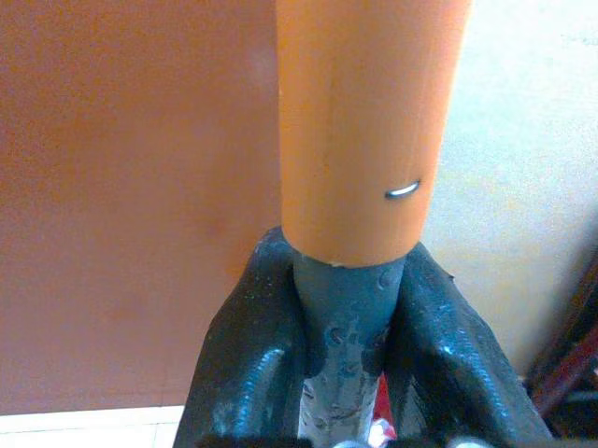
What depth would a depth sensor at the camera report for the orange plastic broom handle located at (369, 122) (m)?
Around 0.055 metres
